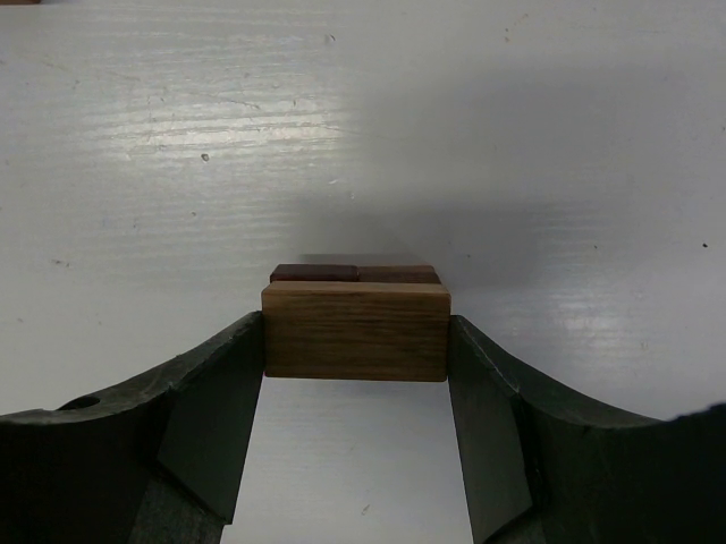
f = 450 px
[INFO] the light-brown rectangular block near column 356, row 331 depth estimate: 5.6 in.
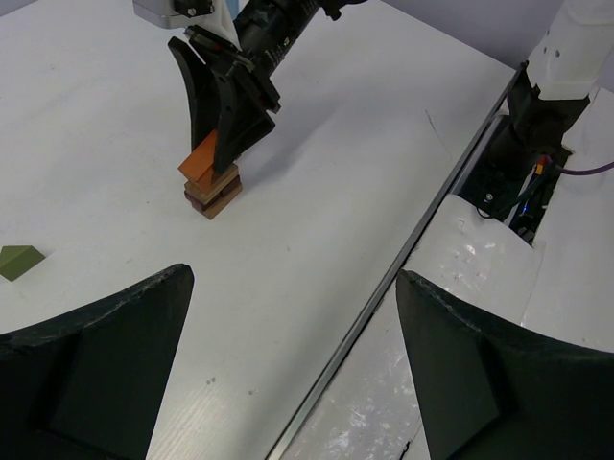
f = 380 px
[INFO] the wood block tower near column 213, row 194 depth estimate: 16.7 in.
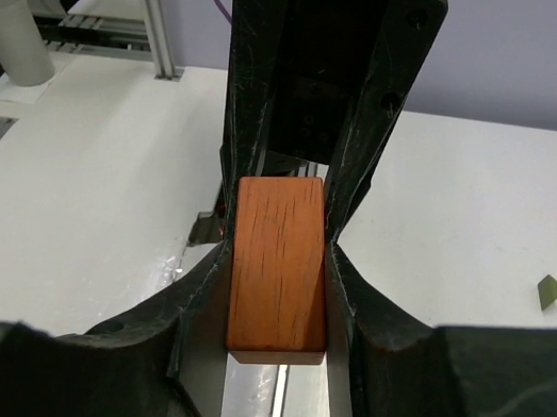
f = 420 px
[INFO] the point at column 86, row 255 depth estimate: 22.2 in.
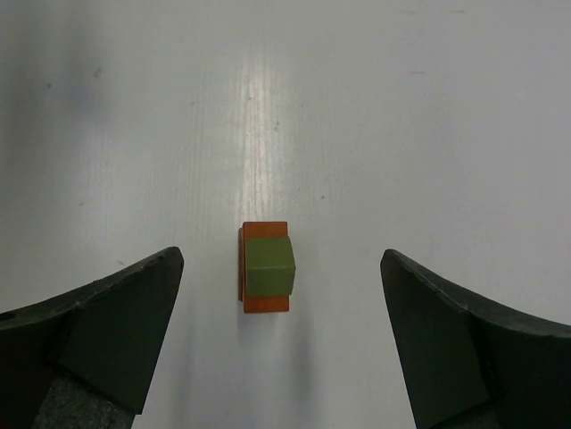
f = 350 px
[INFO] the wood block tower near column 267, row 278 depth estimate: 8.5 in.
